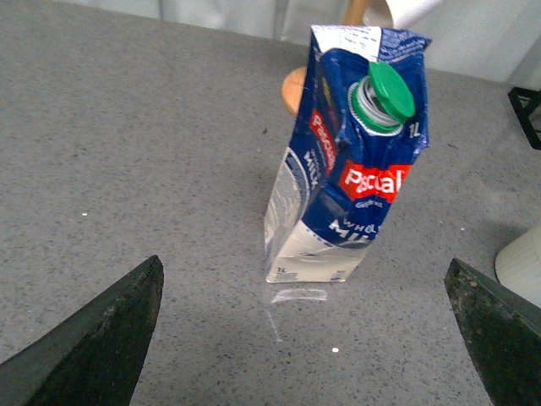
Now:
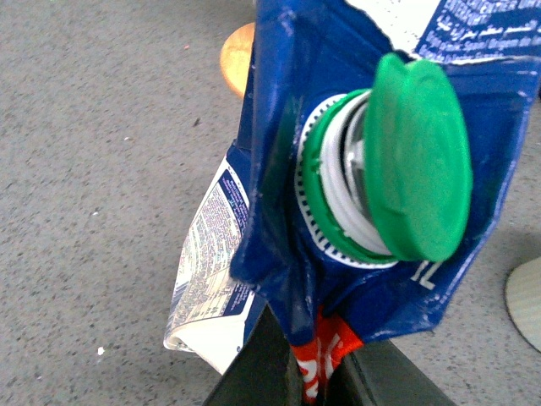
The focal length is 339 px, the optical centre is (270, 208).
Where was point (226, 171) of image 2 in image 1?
moved
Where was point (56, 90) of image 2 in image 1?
[165, 102]
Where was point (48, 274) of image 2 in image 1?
[165, 218]
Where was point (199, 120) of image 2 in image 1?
[267, 130]
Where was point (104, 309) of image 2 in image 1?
[204, 244]
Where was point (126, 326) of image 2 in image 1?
[219, 256]
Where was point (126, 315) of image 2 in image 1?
[219, 249]
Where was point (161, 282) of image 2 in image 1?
[242, 231]
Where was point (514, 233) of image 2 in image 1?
[503, 226]
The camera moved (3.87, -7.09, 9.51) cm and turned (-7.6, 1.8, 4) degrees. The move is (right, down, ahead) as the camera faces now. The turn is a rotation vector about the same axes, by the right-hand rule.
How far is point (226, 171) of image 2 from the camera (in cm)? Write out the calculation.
Match in image 1: it moved, so can't triangulate
Depth by eye ≈ 14.4 cm
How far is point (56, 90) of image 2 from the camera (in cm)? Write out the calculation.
Match in image 1: (165, 102)
Lens distortion: small
Corrected for the turn = (165, 102) rotated by (7.6, -1.8, -4) degrees = (138, 57)
Shift in x = 138 − 56 = 82 px
Pixels from centre = 138 − 270 = -132 px
Depth = (focal length × move right − pixels from centre × move ahead) ÷ shift = (339 × 3.87 − (-132) × 9.51) ÷ 82 = (1311.93 − (-1255.32)) ÷ 82 = 2567.25 ÷ 82 = 31.3 cm
